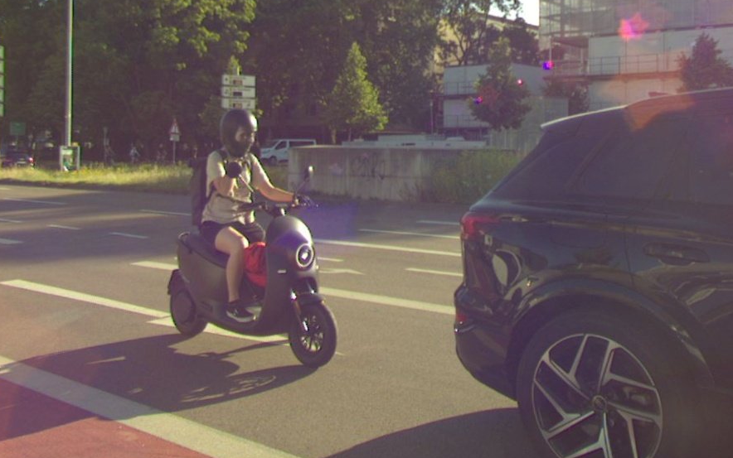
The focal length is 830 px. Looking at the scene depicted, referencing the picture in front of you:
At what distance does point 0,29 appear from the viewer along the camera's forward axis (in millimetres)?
74441

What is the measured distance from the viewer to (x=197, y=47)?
60276 millimetres

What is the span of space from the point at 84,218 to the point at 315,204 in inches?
456

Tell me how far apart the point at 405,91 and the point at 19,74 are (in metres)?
35.2

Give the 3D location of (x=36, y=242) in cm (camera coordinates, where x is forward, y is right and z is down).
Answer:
(1264, -494, 16)

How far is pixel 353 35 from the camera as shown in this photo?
7719 centimetres

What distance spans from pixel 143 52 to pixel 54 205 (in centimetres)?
5159

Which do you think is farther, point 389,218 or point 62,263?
point 389,218

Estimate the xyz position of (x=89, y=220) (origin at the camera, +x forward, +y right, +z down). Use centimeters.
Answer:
(1580, -520, -19)

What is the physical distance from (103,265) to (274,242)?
4645 millimetres

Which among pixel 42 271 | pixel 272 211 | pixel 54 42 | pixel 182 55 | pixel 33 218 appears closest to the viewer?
pixel 272 211

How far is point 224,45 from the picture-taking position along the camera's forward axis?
64.9m

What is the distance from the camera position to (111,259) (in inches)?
415

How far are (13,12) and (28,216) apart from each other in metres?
66.8

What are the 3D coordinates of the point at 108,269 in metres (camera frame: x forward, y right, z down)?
(9.76, -2.98, 0.44)

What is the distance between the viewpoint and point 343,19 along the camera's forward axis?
72251 millimetres

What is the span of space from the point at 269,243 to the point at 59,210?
13.5 meters

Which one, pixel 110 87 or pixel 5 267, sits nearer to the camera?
pixel 5 267

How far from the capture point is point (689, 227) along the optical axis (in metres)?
3.15

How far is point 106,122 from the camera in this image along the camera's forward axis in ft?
221

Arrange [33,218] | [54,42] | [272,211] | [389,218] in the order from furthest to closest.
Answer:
[54,42]
[33,218]
[389,218]
[272,211]

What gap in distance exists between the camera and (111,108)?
66.7 metres

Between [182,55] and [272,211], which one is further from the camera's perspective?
[182,55]
